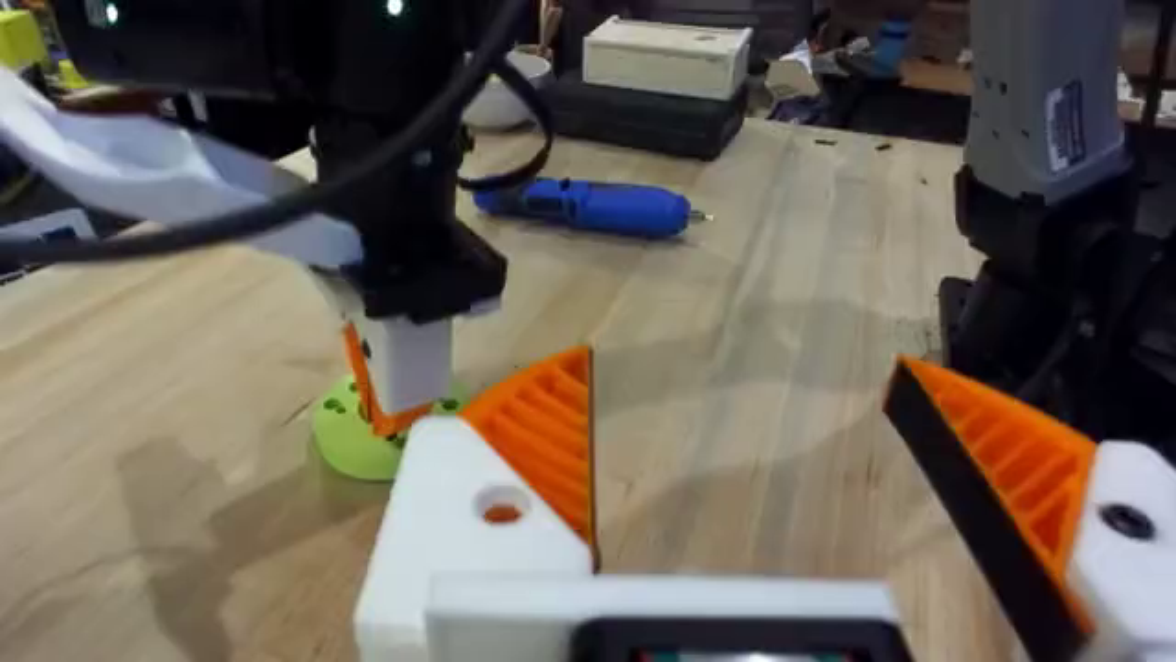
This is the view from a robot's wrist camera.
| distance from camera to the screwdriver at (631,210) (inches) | 23.6 |
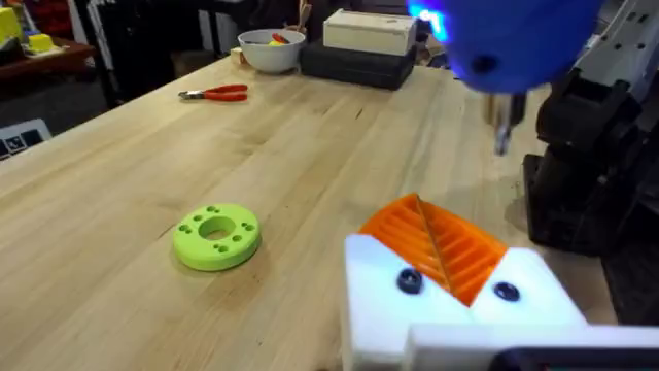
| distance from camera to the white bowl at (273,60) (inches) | 32.3 |
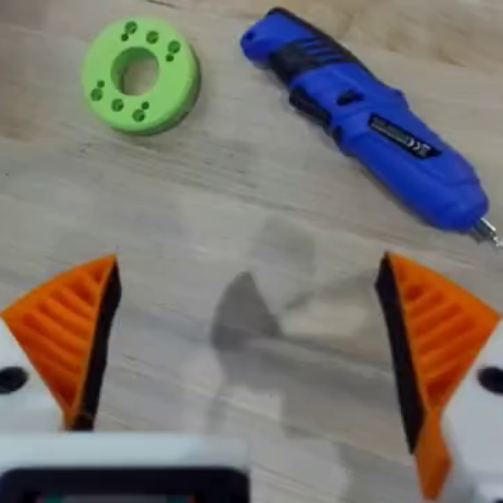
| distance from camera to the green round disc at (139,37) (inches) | 15.2 |
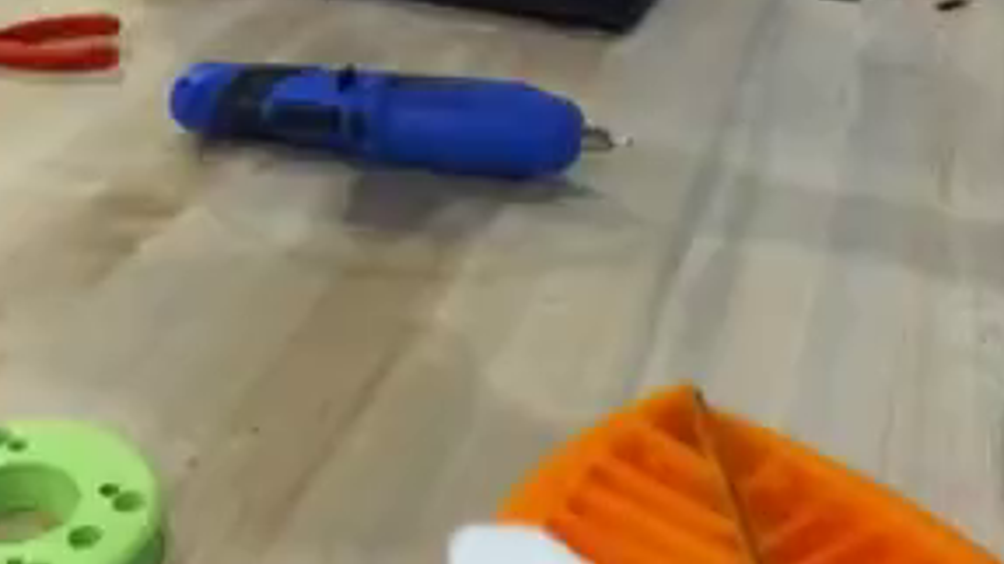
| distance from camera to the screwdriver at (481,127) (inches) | 23.5 |
